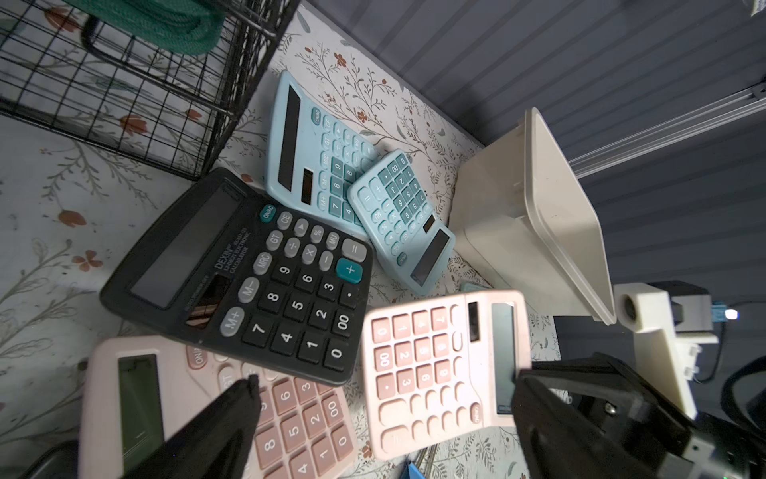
Which lies at a smaller distance from the gripper's fingertips, the light blue calculator located at (413, 242) or the black calculator located at (243, 278)? -> The black calculator.
To reach the pink calculator located at (445, 350) in this image, which way should the black calculator located at (243, 278) go vertically? -> Down.
The pink calculator located at (445, 350) is where the light blue calculator located at (413, 242) needs to go. Does it have to move closer to the camera or farther from the camera? -> Closer.
If the pink calculator located at (445, 350) were picked up and set down at the black calculator located at (243, 278), which way would it have moved across the image: left or right? -> Left.
